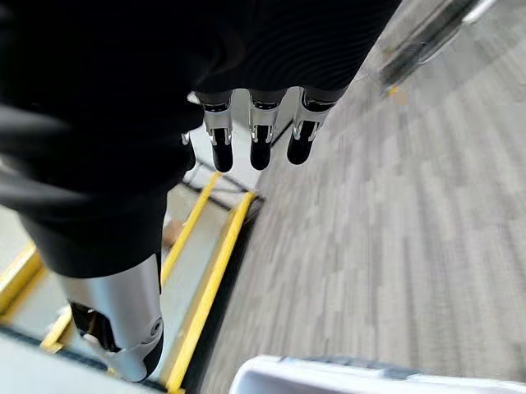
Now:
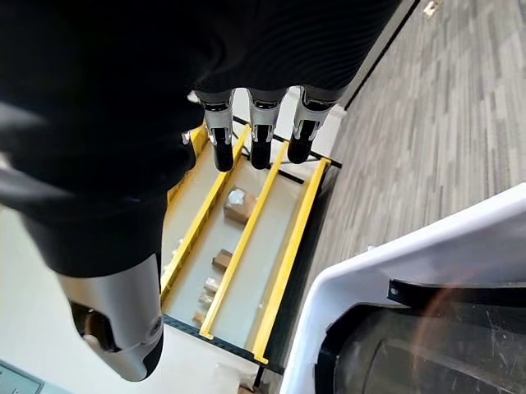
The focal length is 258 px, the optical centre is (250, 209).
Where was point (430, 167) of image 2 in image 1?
[331, 222]
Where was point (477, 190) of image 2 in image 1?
[364, 253]
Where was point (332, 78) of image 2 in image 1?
on the gripper
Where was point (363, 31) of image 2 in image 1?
on the gripper
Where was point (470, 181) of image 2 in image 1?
[359, 245]
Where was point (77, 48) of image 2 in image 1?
on the gripper
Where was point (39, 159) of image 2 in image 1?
on the gripper
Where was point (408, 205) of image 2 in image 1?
[313, 252]
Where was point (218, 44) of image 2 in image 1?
on the gripper
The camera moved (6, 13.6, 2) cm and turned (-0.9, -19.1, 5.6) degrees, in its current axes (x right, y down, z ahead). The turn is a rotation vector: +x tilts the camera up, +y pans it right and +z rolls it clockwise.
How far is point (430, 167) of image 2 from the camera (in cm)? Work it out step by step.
Same point in image 1: (331, 222)
Lens distortion: small
With the camera's turn undone = (331, 222) rotated by (0.9, 19.1, -5.6) degrees = (442, 206)
Disparity in y = 206 - 167 = 39 px
Pixels from centre = 206 - 209 = -3 px
Depth = (focal length * move down - pixels from centre * move ahead) / disparity = (258 * 13.6 - (-3) * 2) / 39 = (3508.8 - (-6)) / 39 = 3514.8 / 39 = 90.1 cm
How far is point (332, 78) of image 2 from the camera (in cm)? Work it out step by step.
Same point in image 1: it moves with the camera, so can't triangulate
Estimated depth: about 8.8 cm
